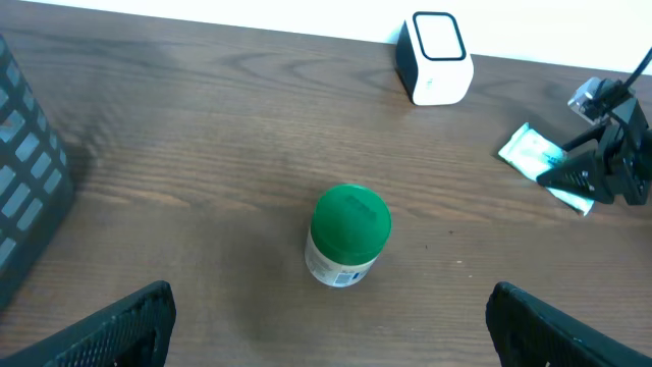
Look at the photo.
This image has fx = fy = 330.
In the gripper's forward direction, the gap from the tips to the green-lidded jar measures 151 millimeters.
The green-lidded jar is positioned to the gripper's right.
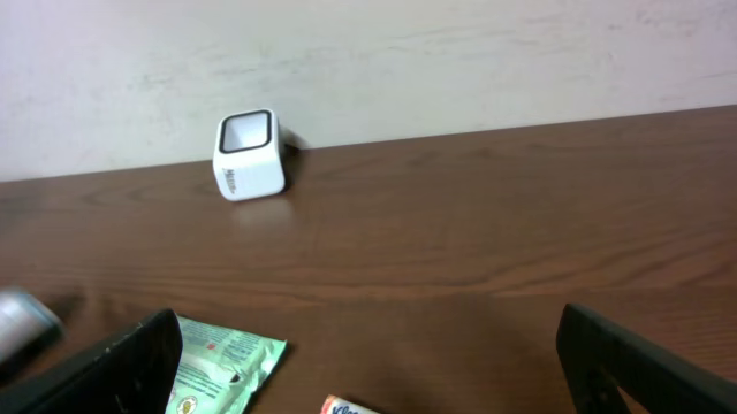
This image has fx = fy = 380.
In the gripper's forward direction, the gap from the tips to the white box-shaped barcode scanner measures 381 millimeters.
The white box-shaped barcode scanner is positioned to the gripper's left.
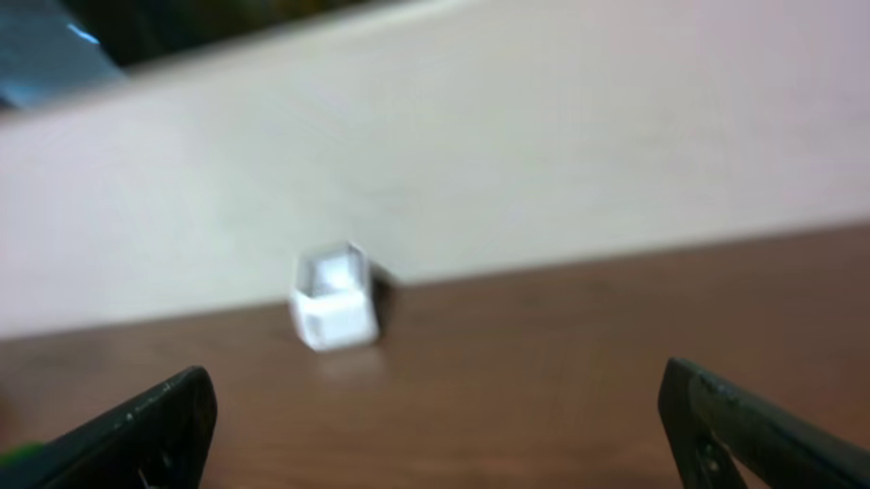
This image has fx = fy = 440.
In the gripper's forward direction, the gap from the tips to the white box-shaped barcode scanner measures 367 millimeters.
The white box-shaped barcode scanner is positioned to the gripper's left.
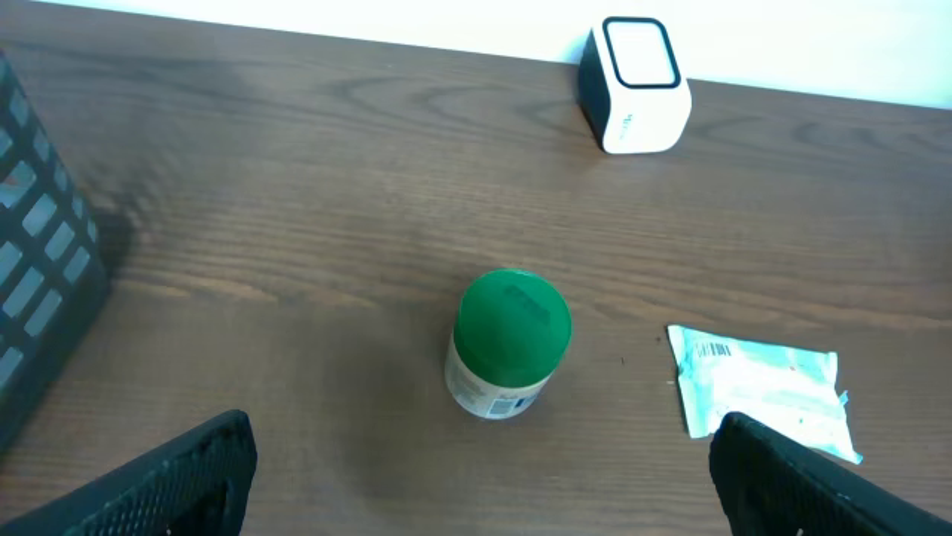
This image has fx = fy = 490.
In the gripper's forward direction, the gap from the tips to the pale blue-and-white sachet packet measures 204 millimeters.
The round green lid is positioned to the gripper's right.
